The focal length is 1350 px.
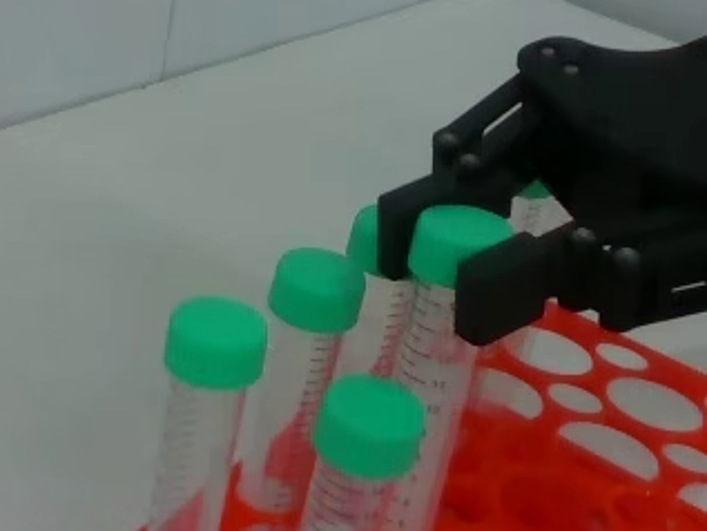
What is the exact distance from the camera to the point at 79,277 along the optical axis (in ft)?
1.665

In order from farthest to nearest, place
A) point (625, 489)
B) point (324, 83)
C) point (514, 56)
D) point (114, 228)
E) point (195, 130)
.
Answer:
1. point (514, 56)
2. point (324, 83)
3. point (195, 130)
4. point (114, 228)
5. point (625, 489)

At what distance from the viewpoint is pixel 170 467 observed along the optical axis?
0.945 feet

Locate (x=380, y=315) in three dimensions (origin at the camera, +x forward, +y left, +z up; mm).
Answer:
(342, -7, -13)

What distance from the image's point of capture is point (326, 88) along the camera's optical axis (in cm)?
73.2

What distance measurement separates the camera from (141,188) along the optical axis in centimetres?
58.3

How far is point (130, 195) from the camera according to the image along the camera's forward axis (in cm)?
57.7

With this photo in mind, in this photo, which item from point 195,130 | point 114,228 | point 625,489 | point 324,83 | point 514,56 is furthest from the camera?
point 514,56

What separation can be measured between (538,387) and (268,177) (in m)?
0.244

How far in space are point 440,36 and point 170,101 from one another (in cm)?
23.2

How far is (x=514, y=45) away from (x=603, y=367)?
458 millimetres

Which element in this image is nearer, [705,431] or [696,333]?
[705,431]

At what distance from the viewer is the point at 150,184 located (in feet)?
1.933

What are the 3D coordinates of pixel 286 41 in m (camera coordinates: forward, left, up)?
(0.780, 0.038, 0.128)

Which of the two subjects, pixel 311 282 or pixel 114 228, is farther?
pixel 114 228

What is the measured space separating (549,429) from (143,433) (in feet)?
0.424

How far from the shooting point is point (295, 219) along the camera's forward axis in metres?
0.591

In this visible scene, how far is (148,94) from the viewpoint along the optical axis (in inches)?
26.49

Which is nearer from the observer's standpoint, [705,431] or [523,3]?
[705,431]

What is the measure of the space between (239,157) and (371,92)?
13.0 cm

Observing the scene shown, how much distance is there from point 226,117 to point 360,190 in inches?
3.38

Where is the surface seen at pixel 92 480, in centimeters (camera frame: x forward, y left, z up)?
(40.7, 7.9, -6.6)

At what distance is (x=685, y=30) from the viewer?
0.960m
